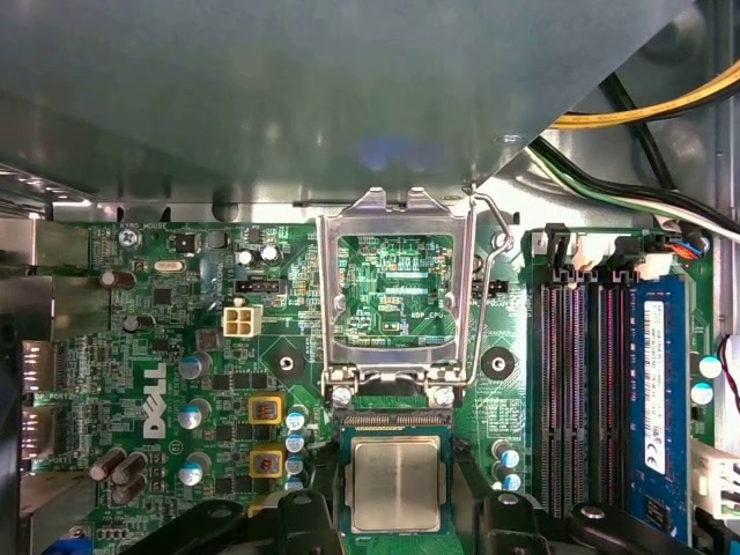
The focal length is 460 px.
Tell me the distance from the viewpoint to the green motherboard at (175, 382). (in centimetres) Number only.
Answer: 16.1
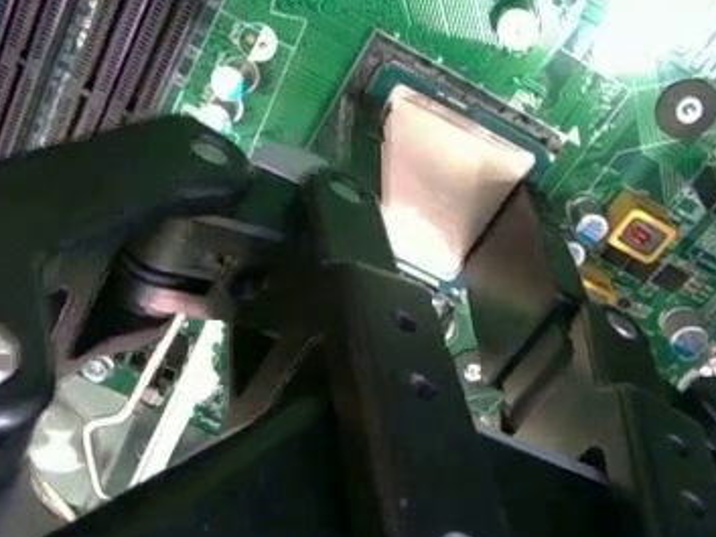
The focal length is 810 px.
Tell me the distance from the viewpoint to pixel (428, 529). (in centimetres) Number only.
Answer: 6.8
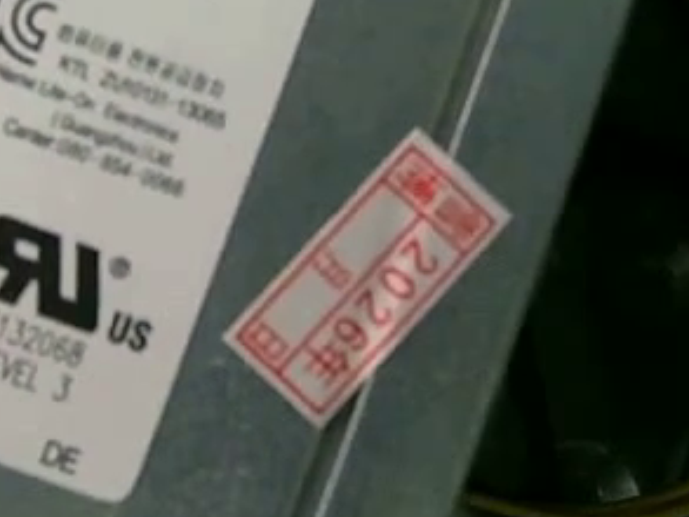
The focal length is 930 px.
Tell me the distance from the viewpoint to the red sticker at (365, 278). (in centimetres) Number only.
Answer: 4.9
